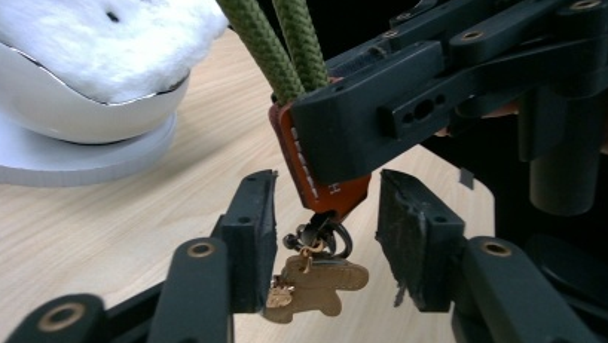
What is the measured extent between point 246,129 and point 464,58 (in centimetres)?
28.2

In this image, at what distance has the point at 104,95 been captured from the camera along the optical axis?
194 mm

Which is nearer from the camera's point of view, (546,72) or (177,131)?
(546,72)

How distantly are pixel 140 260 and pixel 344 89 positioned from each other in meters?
0.182

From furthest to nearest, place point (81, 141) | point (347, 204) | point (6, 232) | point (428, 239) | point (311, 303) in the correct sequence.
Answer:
point (81, 141), point (6, 232), point (311, 303), point (347, 204), point (428, 239)

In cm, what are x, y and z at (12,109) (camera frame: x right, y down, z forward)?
(-16.9, -3.6, 18.4)

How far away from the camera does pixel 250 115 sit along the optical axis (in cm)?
36.8

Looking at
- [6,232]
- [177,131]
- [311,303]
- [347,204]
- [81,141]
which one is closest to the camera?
[347,204]

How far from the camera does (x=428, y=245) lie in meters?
0.073

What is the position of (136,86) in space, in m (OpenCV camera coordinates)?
(-0.107, -0.054, 0.204)

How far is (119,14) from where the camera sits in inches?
7.98

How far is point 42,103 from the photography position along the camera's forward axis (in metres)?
0.178

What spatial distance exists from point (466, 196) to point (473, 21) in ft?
1.126

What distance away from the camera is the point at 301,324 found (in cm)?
20.8

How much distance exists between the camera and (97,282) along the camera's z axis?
0.180 metres

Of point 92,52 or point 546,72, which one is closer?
point 546,72

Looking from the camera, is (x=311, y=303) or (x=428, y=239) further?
(x=311, y=303)

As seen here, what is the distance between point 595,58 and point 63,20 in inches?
9.30

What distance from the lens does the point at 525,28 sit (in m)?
0.079

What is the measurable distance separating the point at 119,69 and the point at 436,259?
8.21 inches

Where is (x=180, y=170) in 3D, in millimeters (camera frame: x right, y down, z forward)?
(-103, -1, 267)

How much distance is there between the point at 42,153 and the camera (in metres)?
0.212

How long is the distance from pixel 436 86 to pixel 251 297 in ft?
0.223
